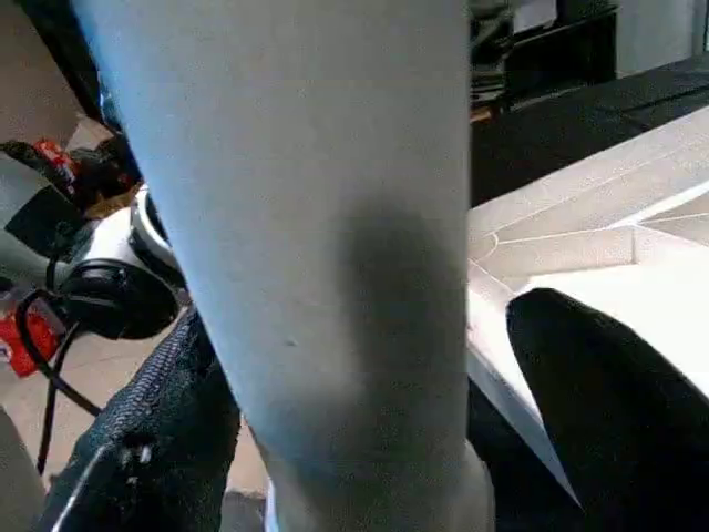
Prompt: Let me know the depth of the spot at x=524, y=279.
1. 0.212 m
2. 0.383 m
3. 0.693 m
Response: 2

